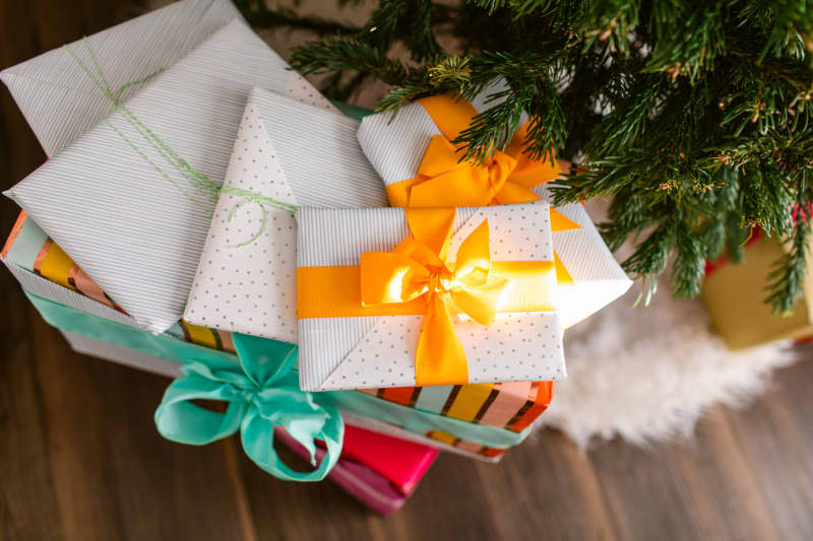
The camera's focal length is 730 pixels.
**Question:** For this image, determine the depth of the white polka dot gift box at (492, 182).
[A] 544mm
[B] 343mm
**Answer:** [A] 544mm

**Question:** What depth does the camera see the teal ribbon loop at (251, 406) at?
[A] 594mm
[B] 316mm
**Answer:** [A] 594mm

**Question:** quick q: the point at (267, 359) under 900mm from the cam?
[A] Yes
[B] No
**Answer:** [A] Yes

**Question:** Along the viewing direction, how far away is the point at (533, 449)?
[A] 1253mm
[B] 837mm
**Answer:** [B] 837mm

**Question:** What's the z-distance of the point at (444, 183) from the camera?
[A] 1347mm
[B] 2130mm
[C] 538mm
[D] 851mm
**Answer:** [C] 538mm

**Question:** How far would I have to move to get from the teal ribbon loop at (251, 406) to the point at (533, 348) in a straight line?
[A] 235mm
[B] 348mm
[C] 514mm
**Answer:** [A] 235mm

